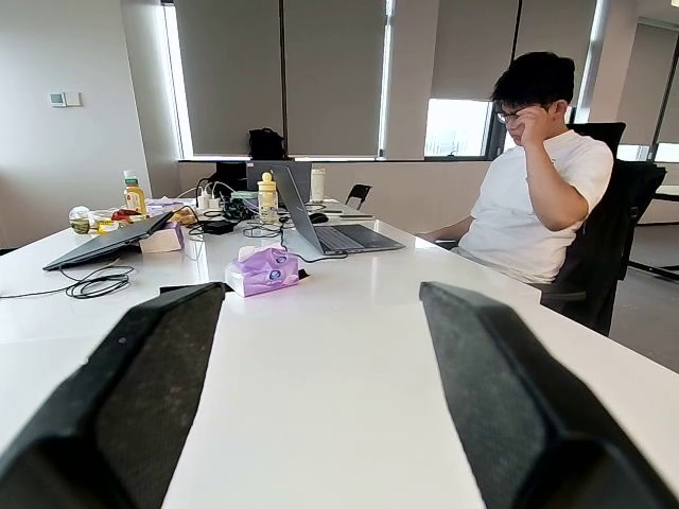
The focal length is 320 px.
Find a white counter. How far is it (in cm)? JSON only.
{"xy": [319, 435], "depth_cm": 30.0}
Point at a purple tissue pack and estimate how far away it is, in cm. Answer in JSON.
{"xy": [262, 270], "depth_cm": 60.1}
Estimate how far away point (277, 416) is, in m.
0.321
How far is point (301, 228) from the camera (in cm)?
98.8
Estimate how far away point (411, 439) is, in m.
0.296
